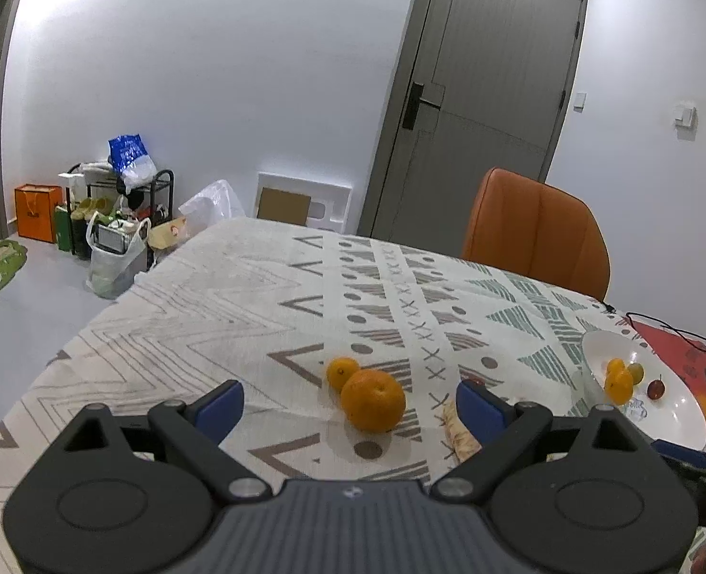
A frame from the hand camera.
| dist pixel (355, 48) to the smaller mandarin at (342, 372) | 63 inches |
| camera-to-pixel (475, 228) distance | 27 inches |
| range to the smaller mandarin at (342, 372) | 9 inches |
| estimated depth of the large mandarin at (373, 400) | 8 inches |
